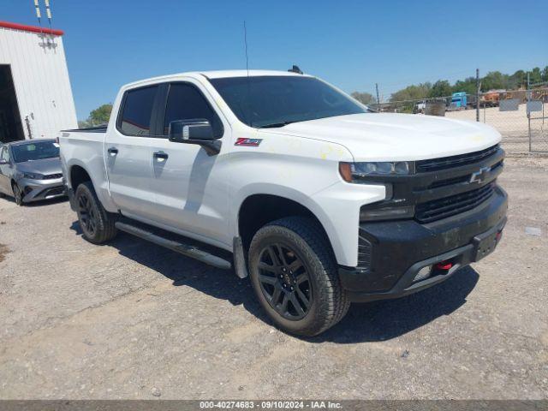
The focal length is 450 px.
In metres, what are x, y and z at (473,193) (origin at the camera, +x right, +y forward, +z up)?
(1.38, 3.09, 0.08)

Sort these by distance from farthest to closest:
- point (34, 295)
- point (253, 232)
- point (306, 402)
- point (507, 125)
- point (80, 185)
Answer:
point (507, 125)
point (80, 185)
point (34, 295)
point (253, 232)
point (306, 402)

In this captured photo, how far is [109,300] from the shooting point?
424 cm

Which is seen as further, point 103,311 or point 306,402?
point 103,311

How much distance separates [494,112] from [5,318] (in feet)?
123

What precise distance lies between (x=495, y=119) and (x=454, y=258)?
85.5 feet

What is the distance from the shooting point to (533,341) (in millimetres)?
3010

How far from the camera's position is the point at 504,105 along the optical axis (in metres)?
12.6

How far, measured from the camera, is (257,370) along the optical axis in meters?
2.94

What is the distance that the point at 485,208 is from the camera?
3.13m

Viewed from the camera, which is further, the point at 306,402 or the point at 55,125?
the point at 55,125

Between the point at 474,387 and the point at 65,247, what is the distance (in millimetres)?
5480

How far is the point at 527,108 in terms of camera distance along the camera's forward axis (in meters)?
11.2

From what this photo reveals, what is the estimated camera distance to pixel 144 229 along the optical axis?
500cm

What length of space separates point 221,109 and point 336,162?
1.31 metres

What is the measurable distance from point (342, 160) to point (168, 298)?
7.70 ft

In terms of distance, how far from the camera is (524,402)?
2447 mm

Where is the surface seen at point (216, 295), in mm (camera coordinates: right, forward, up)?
(-538, 4152, -841)

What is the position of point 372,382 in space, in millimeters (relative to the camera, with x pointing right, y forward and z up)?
(605, 2729, -1081)

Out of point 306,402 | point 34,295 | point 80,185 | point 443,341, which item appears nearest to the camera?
point 306,402

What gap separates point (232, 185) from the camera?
11.2 ft

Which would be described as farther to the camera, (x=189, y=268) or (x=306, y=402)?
(x=189, y=268)

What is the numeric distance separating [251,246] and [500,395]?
1.86m
